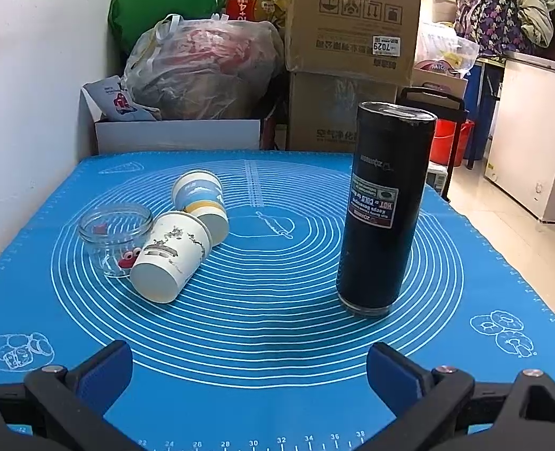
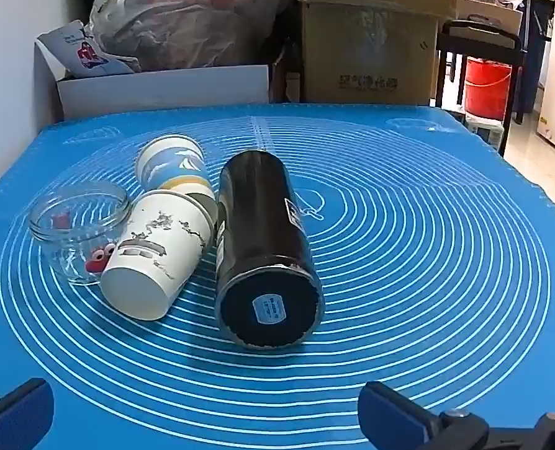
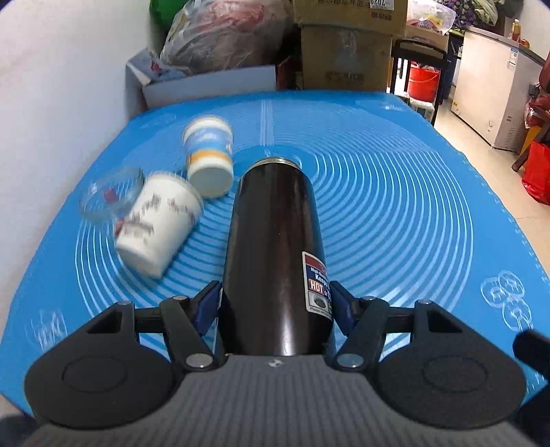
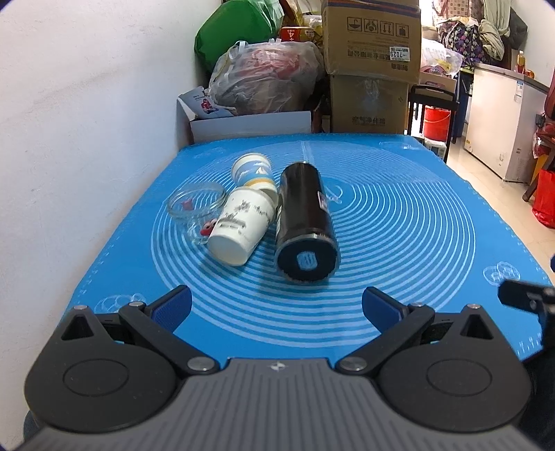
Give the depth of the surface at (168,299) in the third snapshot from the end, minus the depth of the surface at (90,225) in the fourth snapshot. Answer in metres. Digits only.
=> -0.049
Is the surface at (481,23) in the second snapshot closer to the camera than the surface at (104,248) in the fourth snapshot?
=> no
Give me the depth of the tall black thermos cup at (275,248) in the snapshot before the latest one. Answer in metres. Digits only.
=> 0.132
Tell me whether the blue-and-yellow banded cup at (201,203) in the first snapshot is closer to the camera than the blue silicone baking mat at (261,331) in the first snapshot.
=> no
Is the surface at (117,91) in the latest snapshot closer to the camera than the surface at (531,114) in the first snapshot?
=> yes
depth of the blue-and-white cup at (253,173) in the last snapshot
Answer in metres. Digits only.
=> 0.384
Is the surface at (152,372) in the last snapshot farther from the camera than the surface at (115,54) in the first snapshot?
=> no
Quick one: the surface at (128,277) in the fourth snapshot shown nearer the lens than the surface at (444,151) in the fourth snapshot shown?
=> yes
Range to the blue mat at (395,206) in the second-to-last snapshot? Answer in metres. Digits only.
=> 0.273
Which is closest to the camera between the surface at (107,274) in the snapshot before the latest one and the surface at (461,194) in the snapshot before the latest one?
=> surface at (107,274) in the snapshot before the latest one
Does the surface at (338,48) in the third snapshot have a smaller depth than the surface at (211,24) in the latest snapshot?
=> yes
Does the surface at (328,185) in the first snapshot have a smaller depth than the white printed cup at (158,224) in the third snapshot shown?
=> no
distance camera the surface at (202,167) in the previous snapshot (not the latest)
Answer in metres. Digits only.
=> 0.263
